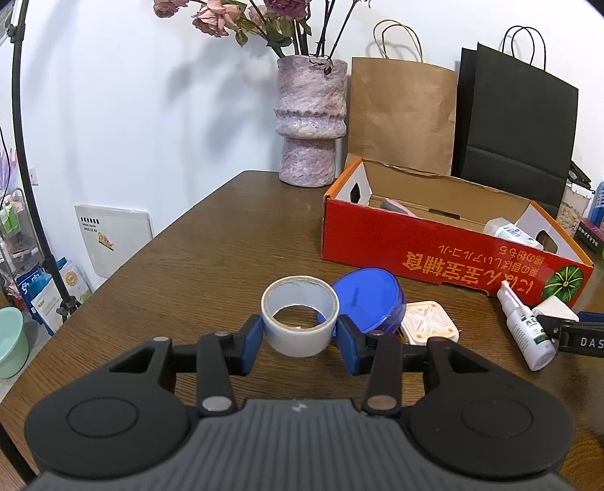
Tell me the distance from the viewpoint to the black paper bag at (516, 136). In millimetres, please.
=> 355 millimetres.
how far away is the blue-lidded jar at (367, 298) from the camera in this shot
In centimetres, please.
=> 18.9 centimetres.
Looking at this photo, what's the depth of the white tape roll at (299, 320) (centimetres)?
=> 22.1 centimetres.
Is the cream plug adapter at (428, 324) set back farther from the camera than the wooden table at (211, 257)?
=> No.
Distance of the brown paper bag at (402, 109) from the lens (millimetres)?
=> 432 millimetres.
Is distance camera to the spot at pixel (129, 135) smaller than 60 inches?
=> Yes.
